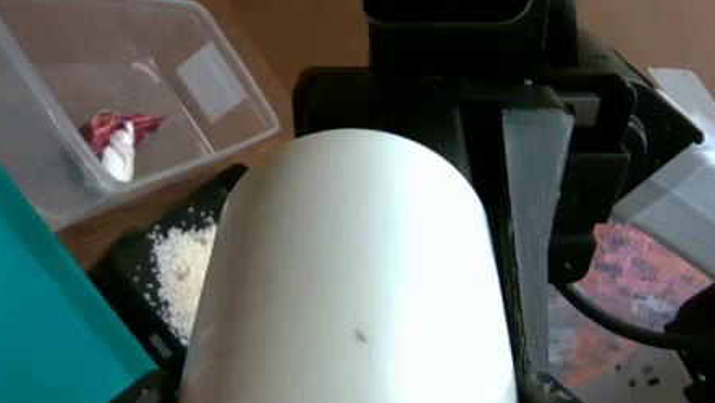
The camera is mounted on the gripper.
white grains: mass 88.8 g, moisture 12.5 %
What's the straight distance from the spot at (678, 23) over to the crumpled red-and-white wrapper at (117, 139)? Use a full sentence.

The direct distance between the spot at (678, 23) and the crumpled red-and-white wrapper at (117, 139) works out to 84.2 cm.

how far away is the point at (343, 343) from the camera in this shot
Use a full sentence.

The distance from the camera to the point at (343, 343) is 8.0 cm.

Is the spot at (528, 366) more distant from the camera than 5 cm?

yes

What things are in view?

A clear plastic bin with a crumpled red-and-white item, a black tray of white grains, a teal object, a large white rounded object and black gripper parts.

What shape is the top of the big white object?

Rounded, like a dome

Give me the direct distance from the point at (343, 343) to the spot at (494, 395). Use a full sentence.

The real-world distance between the point at (343, 343) and the spot at (494, 395) is approximately 2.7 cm.

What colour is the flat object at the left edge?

Teal

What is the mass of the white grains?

88.8 g

